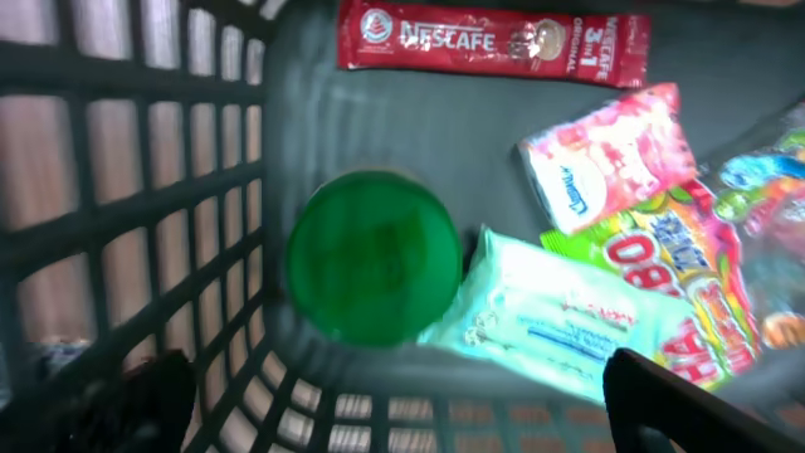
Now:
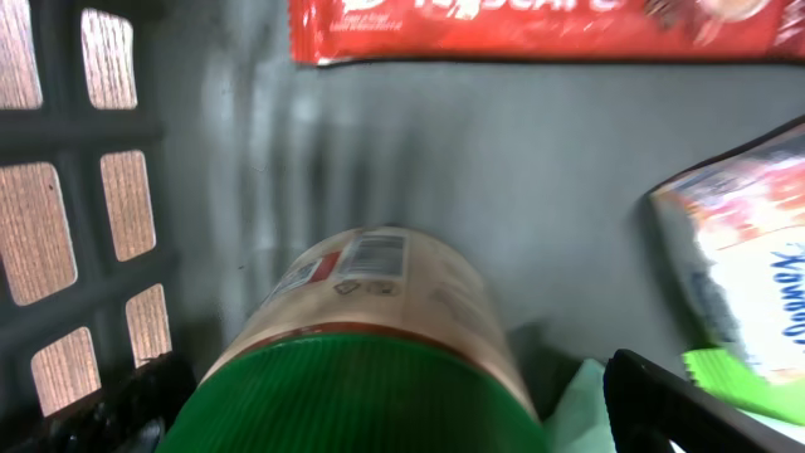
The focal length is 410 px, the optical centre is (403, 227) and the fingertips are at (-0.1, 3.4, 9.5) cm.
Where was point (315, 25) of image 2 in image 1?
[349, 49]
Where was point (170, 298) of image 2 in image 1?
[263, 189]
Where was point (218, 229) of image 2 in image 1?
[285, 157]
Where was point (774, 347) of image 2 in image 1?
[566, 215]
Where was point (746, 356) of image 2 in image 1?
[556, 221]
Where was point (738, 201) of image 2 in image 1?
[546, 142]
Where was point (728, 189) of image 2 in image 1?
[542, 136]
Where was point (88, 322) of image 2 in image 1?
[220, 194]
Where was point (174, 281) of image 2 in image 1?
[264, 181]
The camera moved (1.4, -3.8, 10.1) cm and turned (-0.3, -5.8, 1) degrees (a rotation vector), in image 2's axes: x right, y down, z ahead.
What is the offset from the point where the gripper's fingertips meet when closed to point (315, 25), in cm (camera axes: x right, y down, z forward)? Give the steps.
Same point in image 1: (349, 49)
Lens distortion: small
Corrected for the turn = (349, 49) rotated by (0.3, 5.8, -1) degrees = (388, 49)
Parallax in x = 388 - 315 = 73 px
Pixels from centre = 388 - 403 = -15 px
Depth = (focal length * move right - pixels from centre * move ahead) / parallax = (410 * 1.4 - (-15) * 10.1) / 73 = (574 - (-151.5)) / 73 = 725.5 / 73 = 9.9 cm
Right of the camera = (x - centre x) * depth / focal length = (315 - 403) * 9.9 / 410 = -2.1 cm
Down from the camera = (y - centre y) * depth / focal length = (25 - 227) * 9.9 / 410 = -4.9 cm
From the fingertips = (right, down, depth) - fingertips = (-2.1, -4.9, 9.9) - (-0.1, 3.4, 9.5) = (-2.0, -8.3, 0.4) cm
Would the fingertips close on that exact spot? no
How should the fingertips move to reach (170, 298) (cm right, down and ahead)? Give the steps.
Same point in image 1: (263, 189)
Lens distortion: small
Corrected for the turn = (263, 189) rotated by (0.3, 5.8, -1) degrees = (307, 190)
Parallax in x = 307 - 170 = 137 px
Pixels from centre = 307 - 403 = -96 px
Depth = (focal length * move right - pixels from centre * move ahead) / parallax = (410 * 1.4 - (-96) * 10.1) / 137 = (574 - (-969.6)) / 137 = 1543.6 / 137 = 11.3 cm
Right of the camera = (x - centre x) * depth / focal length = (170 - 403) * 11.3 / 410 = -6.4 cm
Down from the camera = (y - centre y) * depth / focal length = (298 - 227) * 11.3 / 410 = 2.0 cm
From the fingertips = (right, down, depth) - fingertips = (-6.4, 2.0, 11.3) - (-0.1, 3.4, 9.5) = (-6.3, -1.4, 1.8) cm
Would the fingertips close on that exact spot? no
